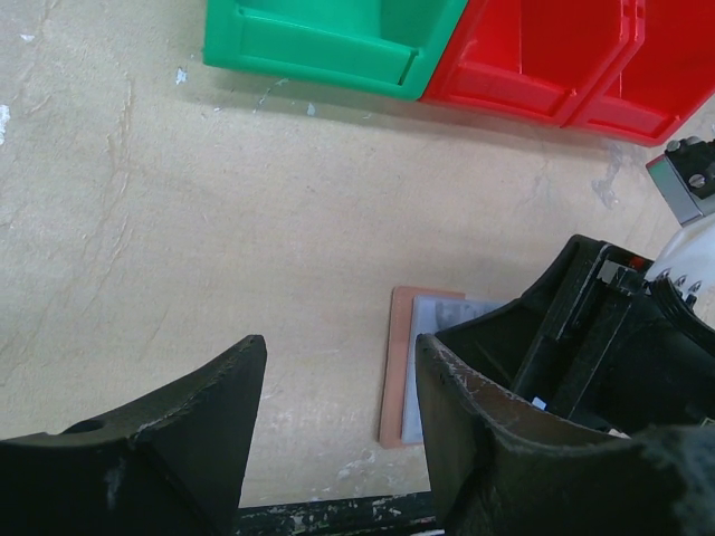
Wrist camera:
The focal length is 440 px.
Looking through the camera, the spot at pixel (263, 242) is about 242 mm away.
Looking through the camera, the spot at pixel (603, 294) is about 193 mm away.
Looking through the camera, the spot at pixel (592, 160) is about 367 mm away.
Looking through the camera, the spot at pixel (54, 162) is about 198 mm away.
